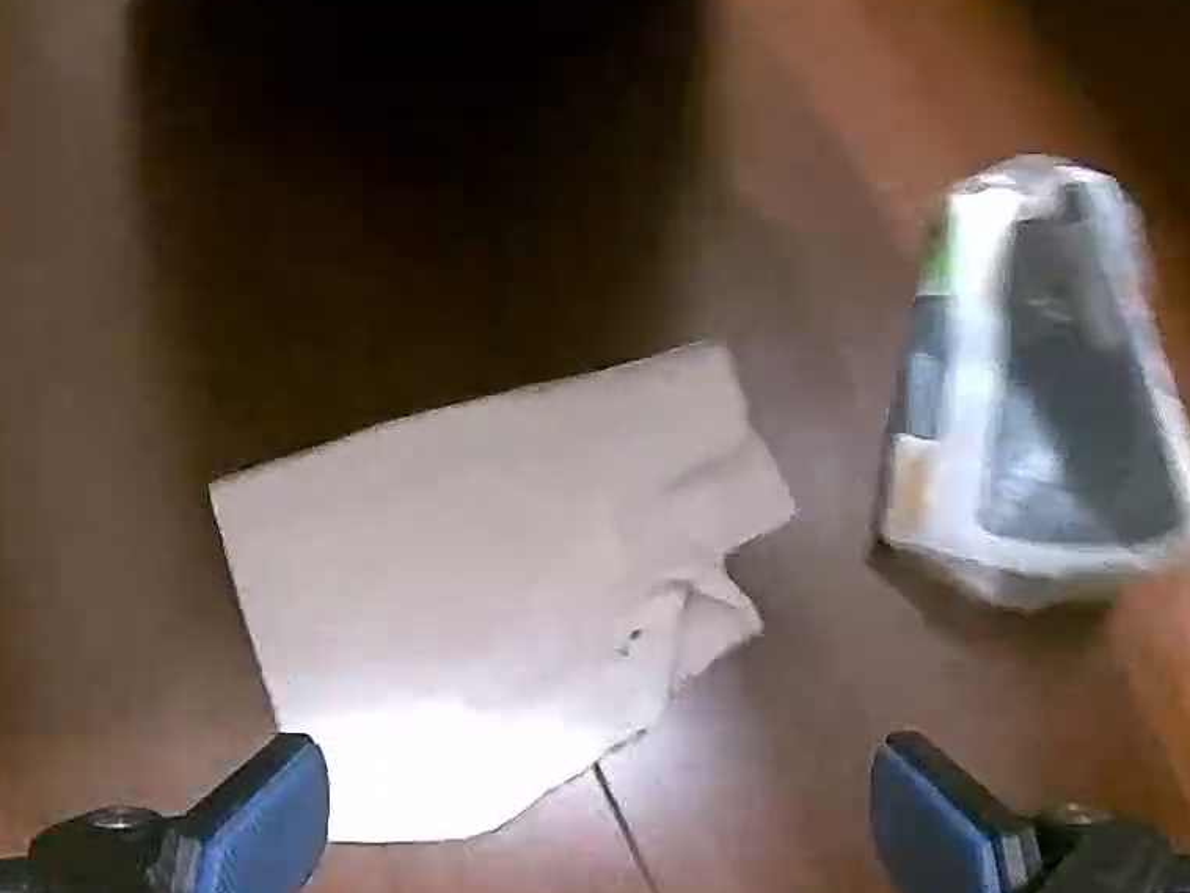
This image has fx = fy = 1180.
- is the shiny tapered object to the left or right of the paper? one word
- right
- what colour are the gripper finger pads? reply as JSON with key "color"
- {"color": "blue"}
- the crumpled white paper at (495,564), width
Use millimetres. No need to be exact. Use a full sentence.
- To grasp the crumpled white paper at (495,564), the gripper must open about 90mm.
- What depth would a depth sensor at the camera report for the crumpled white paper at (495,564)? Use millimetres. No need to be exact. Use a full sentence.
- The camera is separated from the crumpled white paper at (495,564) by 267mm.
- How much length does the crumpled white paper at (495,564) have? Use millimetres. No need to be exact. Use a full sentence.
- A ruler laid along the crumpled white paper at (495,564) would read about 133mm.
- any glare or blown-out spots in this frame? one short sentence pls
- Yes, the lower part of the paper is blown out to white.
